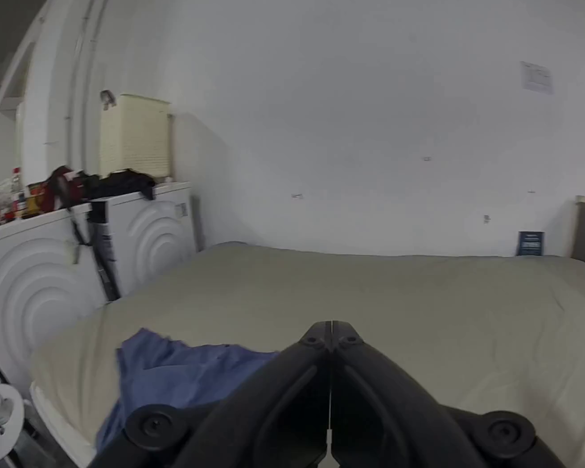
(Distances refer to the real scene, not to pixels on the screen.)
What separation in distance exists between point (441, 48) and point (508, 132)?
0.54 metres

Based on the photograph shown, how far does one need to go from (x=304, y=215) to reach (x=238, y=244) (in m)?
0.38

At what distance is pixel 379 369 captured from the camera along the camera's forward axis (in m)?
0.07

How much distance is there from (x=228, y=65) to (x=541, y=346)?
1788 millimetres

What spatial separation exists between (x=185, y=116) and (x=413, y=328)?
5.138 feet

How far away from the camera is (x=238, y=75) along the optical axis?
47.20 inches

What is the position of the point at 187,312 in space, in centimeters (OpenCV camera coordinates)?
(-32.4, 23.8, 71.7)

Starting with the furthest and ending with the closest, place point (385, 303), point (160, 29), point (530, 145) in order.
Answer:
point (160, 29)
point (530, 145)
point (385, 303)

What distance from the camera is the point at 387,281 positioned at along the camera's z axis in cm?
85.4

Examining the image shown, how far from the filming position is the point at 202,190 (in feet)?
4.73

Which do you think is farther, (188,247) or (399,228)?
(188,247)

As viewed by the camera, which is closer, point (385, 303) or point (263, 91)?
point (385, 303)

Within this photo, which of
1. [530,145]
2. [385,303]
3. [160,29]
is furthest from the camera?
[160,29]

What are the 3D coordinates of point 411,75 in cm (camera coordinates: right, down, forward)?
(53.7, -75.5, 94.3)

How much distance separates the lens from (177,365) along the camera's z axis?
0.48m

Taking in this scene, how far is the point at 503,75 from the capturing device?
0.78 meters

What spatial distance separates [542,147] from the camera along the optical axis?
79.5 centimetres

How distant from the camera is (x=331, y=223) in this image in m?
1.25

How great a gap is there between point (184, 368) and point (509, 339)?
777mm

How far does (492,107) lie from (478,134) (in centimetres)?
17.3

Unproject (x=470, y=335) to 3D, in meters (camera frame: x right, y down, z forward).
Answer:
(0.439, 0.272, 0.501)

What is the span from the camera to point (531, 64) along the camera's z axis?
0.69 meters
